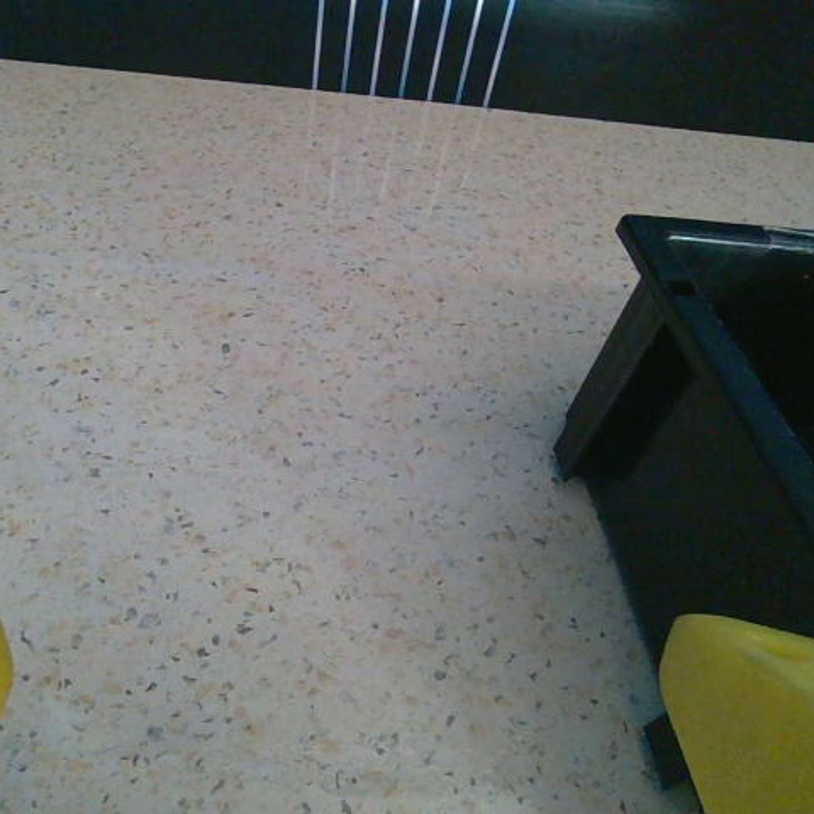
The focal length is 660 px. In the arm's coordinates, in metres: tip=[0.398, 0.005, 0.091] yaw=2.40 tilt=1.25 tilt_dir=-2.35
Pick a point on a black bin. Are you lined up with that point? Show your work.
Black bin: pixel (765, 460)
Where the gripper would land, going straight down: (293, 800)
Error right in the picture ≈ 0.088 m
Error up in the picture ≈ 0.045 m
Picture right, in the arm's axes = (cos(yaw), sin(yaw)) = (cos(2.40), sin(2.40)) = (-0.737, 0.675)
Picture up, in the arm's axes = (-sin(yaw), cos(yaw)) = (-0.675, -0.737)
Move = error right * picture right + error up * picture up = 0.088 * (-0.737, 0.675) + 0.045 * (-0.675, -0.737) = (-0.095, 0.026) m
Target = tip + move = (0.398, 0.005) + (-0.095, 0.026) = (0.303, 0.031) m
Length of the move = sqrt((-0.095)^2 + 0.026^2) = 0.098 m
Lined up (within 0.02 m)? 0.098 >= 0.02, so no
